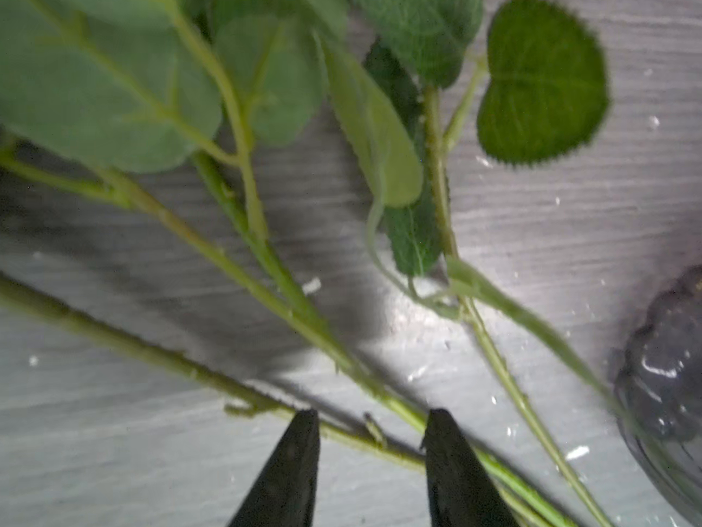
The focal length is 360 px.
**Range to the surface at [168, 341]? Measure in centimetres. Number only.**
11

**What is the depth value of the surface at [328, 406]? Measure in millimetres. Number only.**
126

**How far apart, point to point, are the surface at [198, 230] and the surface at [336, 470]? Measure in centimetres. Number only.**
9

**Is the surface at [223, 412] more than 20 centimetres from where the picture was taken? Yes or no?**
no

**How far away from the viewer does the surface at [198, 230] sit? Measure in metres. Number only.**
0.10

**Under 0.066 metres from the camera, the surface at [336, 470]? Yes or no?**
no

